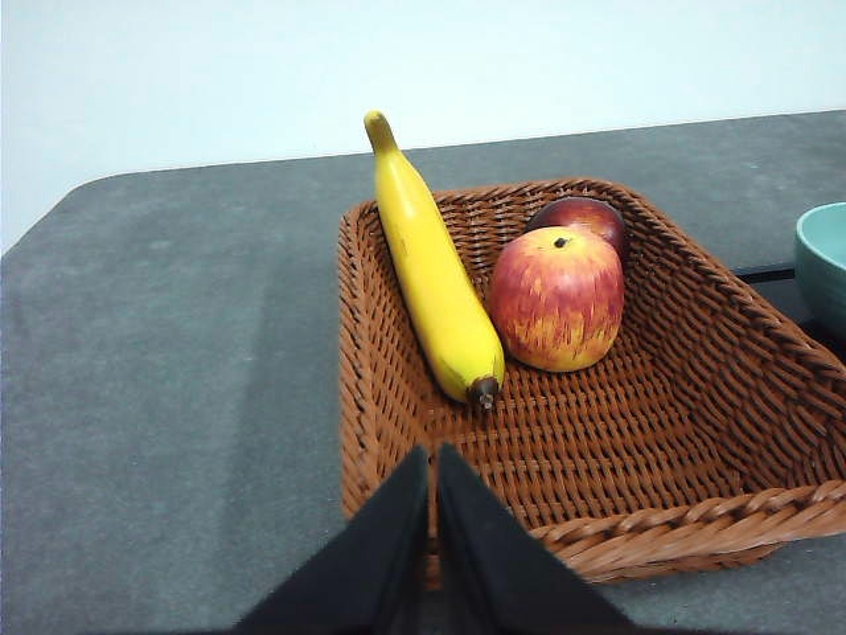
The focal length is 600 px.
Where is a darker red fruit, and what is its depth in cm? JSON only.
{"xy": [582, 214], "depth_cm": 35.2}
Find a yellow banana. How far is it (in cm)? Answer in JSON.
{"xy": [434, 271], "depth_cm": 33.0}
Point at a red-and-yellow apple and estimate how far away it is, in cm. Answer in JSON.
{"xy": [558, 295], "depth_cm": 29.1}
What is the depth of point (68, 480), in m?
0.285
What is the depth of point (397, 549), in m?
0.083
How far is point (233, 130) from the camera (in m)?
0.660
